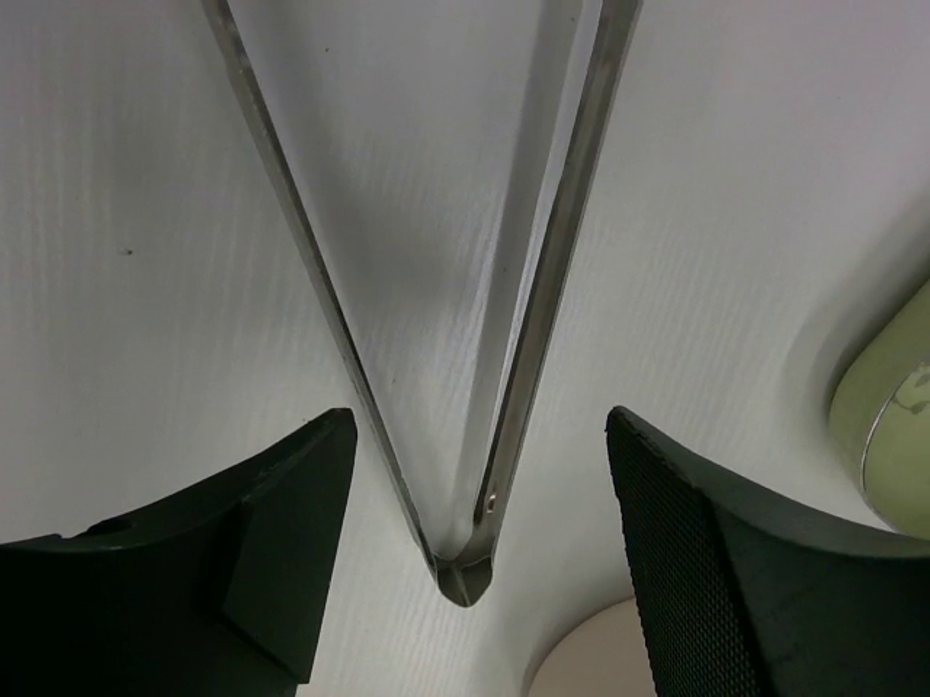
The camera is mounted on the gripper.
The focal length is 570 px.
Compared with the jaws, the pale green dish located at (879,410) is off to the right.
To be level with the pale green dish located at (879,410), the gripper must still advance 4 centimeters.
